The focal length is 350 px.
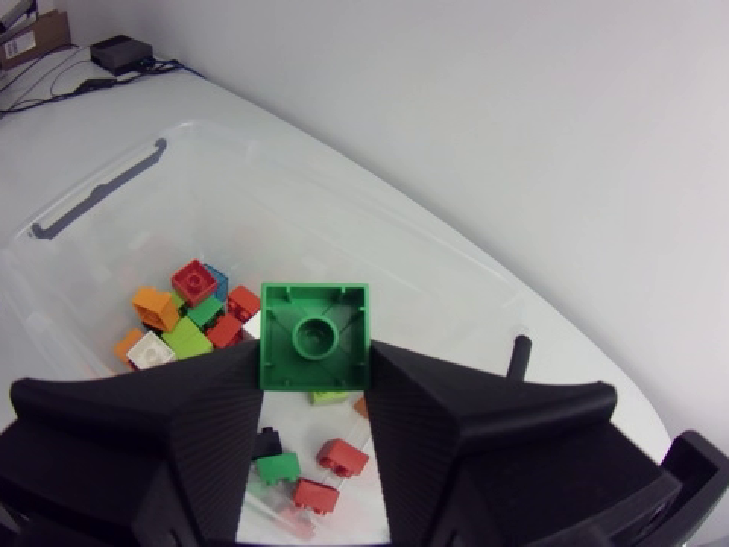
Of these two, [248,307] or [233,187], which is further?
[248,307]

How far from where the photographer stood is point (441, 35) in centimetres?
34.8

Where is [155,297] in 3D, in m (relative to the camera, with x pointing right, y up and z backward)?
(-0.169, -0.021, -0.246)

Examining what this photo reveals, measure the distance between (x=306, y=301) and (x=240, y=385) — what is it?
3.8 cm

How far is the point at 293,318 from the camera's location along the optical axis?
0.103m

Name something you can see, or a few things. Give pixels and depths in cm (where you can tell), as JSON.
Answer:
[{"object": "clear plastic container", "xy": [107, 189]}, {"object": "green brick", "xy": [315, 333], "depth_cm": 10.1}]

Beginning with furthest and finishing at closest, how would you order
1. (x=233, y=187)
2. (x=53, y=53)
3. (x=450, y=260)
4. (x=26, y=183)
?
(x=53, y=53) > (x=26, y=183) > (x=233, y=187) > (x=450, y=260)

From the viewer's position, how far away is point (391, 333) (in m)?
0.264

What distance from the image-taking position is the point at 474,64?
0.350 metres

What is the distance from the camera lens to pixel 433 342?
251 mm

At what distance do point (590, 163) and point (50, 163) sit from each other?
796mm

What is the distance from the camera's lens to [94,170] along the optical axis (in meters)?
0.172

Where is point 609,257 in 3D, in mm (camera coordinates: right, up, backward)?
(331, 16, -377)

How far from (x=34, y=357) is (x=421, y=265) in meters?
0.383

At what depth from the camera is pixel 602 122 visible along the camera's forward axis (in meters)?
0.296

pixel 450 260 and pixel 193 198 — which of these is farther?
pixel 193 198

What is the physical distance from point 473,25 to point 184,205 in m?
0.376

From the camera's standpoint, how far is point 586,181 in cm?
34.8
